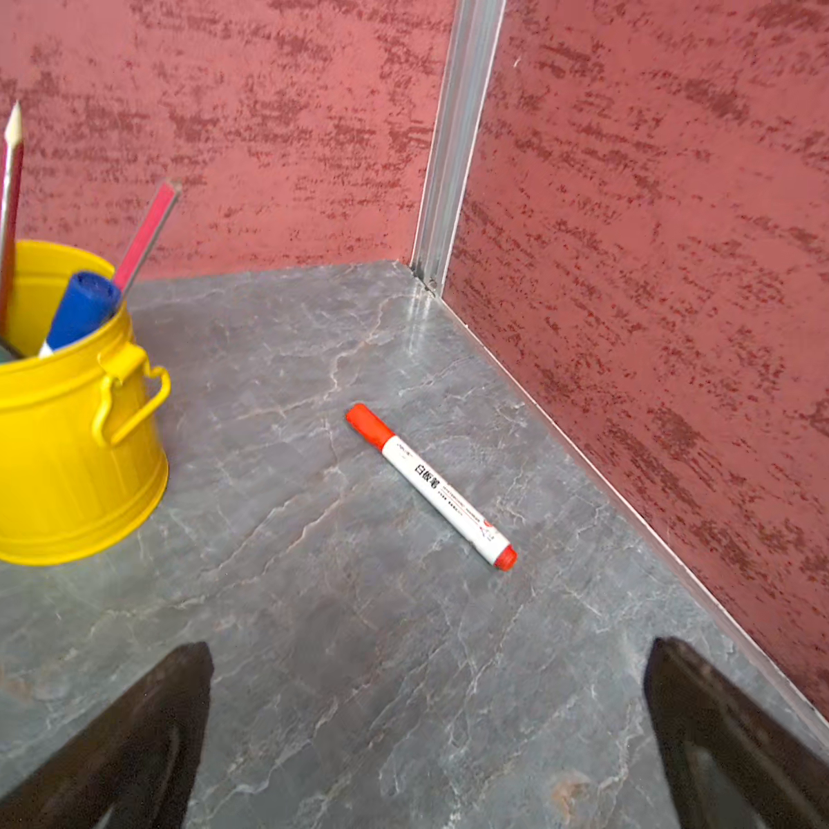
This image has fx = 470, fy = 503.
Operator: How far is the yellow cup displaced sideways from the gripper fingers, in millimeters? No need to be exact.
Robot: left 156
Operator: Along the approach direction, how far is the yellow cup past the fingertips, in millimeters? No need to be exact. Number only.
Robot: 96
